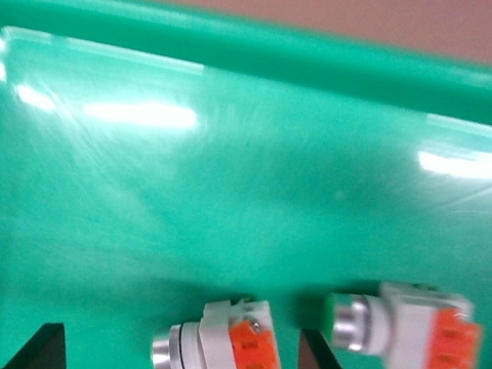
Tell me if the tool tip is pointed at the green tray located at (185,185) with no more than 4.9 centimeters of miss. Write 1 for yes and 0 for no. 0
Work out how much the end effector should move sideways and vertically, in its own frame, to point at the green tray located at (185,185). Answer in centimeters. Shift 0.1 centimeters to the left and 6.6 centimeters up.
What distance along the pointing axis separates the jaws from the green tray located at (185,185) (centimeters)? Looks like 5.1 centimeters.
